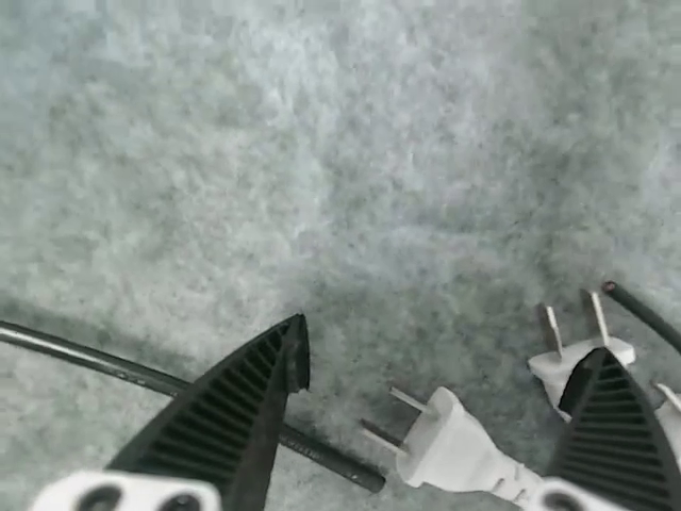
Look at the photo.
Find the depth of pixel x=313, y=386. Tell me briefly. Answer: The camera is separated from pixel x=313, y=386 by 13.0 cm.
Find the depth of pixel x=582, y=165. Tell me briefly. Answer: The camera is separated from pixel x=582, y=165 by 12.8 cm.
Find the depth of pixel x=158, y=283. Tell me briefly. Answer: The camera is separated from pixel x=158, y=283 by 12.2 cm.
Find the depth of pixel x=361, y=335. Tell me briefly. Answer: The camera is separated from pixel x=361, y=335 by 12.9 cm.
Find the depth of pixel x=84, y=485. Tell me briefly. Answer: The camera is separated from pixel x=84, y=485 by 7.3 cm.
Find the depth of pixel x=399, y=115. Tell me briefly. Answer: The camera is separated from pixel x=399, y=115 by 12.2 cm.
